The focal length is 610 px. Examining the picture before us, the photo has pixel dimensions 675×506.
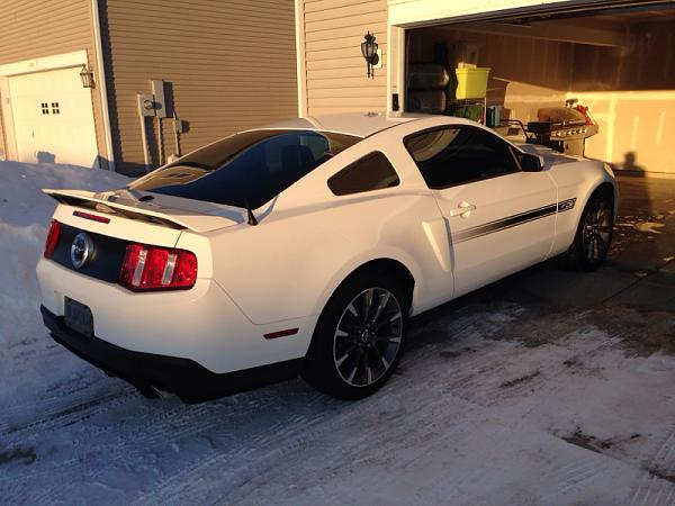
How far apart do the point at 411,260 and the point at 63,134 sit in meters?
13.5

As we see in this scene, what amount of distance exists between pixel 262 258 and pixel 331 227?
46 centimetres

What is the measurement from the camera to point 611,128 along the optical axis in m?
14.1

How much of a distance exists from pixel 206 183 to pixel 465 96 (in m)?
8.22

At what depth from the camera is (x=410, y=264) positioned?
3.59m

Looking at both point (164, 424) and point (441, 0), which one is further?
point (441, 0)

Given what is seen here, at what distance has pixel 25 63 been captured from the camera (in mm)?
15594

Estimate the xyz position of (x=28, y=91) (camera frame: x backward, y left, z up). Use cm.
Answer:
(-1608, 815, 426)

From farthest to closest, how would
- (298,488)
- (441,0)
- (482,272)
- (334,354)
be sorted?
(441,0), (482,272), (334,354), (298,488)

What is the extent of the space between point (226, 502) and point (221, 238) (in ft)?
3.77

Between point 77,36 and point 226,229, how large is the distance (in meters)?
12.7

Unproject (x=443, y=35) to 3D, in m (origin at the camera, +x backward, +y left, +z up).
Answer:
(-11.39, -1.99, 4.07)

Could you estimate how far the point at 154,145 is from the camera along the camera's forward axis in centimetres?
1398

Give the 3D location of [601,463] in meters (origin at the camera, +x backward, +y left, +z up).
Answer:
(-2.83, -1.22, -0.98)

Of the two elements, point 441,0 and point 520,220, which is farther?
point 441,0

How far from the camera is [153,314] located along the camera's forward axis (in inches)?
107

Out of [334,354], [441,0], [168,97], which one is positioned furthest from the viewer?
[168,97]

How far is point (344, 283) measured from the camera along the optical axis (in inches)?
127

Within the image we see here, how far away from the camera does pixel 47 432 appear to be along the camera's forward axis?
323 cm

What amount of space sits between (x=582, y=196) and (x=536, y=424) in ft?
8.67

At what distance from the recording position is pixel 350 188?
3.46m

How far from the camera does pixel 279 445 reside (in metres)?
3.07

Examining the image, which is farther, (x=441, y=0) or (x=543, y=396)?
(x=441, y=0)
